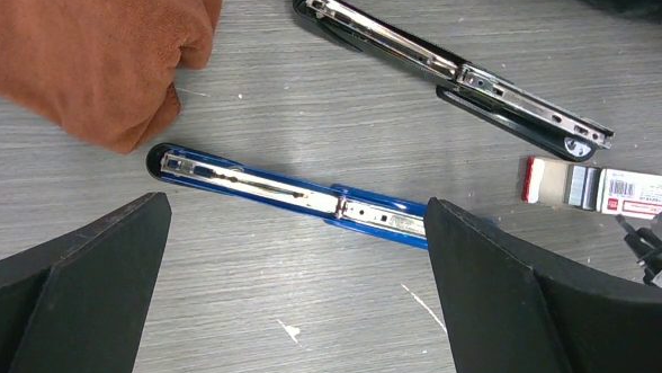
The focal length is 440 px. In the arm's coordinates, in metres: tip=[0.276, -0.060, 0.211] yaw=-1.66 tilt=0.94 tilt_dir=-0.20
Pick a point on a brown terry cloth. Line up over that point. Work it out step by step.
Brown terry cloth: pixel (85, 12)
Where the gripper would land: (261, 187)
Error right in the image ~ -0.107 m
Error up in the image ~ 0.101 m
Image right, in the arm's axes = (cos(yaw), sin(yaw)) = (cos(-1.66), sin(-1.66)) = (-0.089, -0.996)
Image up, in the arm's axes = (-sin(yaw), cos(yaw)) = (0.996, -0.089)
Move = error right * image right + error up * image up = -0.107 * (-0.089, -0.996) + 0.101 * (0.996, -0.089) = (0.110, 0.098) m
Goal = tip + move = (0.276, -0.060) + (0.110, 0.098) = (0.386, 0.038) m
Distance to move = sqrt(0.110**2 + 0.098**2) = 0.147 m
Lined up before moving (within 0.02 m)? 0.147 >= 0.02, so no
